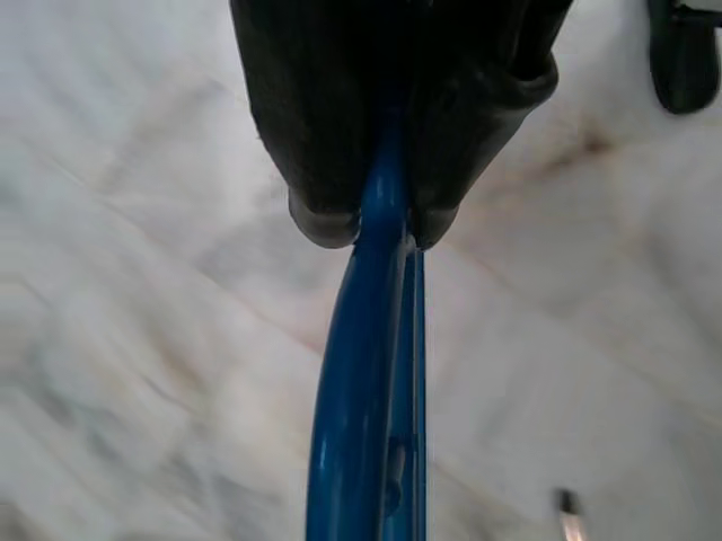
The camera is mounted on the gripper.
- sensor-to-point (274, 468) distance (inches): 29
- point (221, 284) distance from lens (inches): 27
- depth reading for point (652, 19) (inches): 20
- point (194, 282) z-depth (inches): 28
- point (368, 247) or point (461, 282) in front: point (368, 247)
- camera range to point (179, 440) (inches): 29
